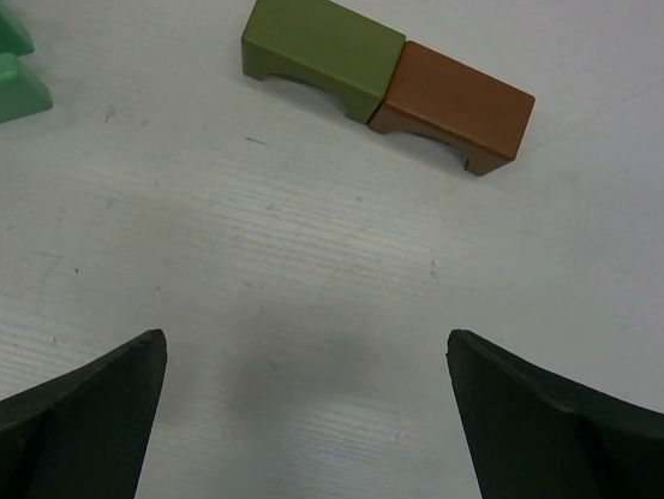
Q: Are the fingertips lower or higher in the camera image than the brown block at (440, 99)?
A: In the camera image, the fingertips appear lower than the brown block at (440, 99).
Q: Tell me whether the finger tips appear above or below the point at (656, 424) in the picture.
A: In the picture, the finger tips are above the point at (656, 424).
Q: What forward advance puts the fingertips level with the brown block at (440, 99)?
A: About 4 inches.
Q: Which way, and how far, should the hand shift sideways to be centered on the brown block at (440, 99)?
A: Roughly 2 inches to the right for the brown block at (440, 99).
